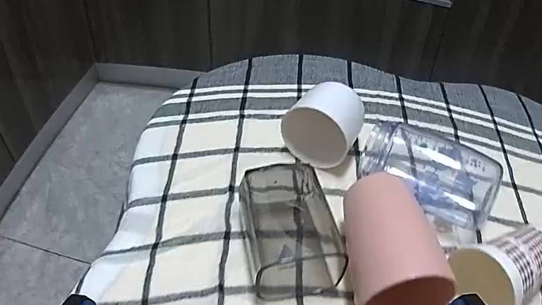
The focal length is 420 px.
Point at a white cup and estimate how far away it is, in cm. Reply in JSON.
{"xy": [323, 125], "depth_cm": 37.4}
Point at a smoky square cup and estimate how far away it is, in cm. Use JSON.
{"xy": [289, 235], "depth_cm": 34.3}
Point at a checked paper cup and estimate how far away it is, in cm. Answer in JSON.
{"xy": [506, 270], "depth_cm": 25.8}
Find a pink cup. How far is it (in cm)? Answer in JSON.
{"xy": [392, 263], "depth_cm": 26.8}
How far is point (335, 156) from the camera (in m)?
0.388
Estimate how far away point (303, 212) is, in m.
0.352
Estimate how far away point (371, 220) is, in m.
0.301
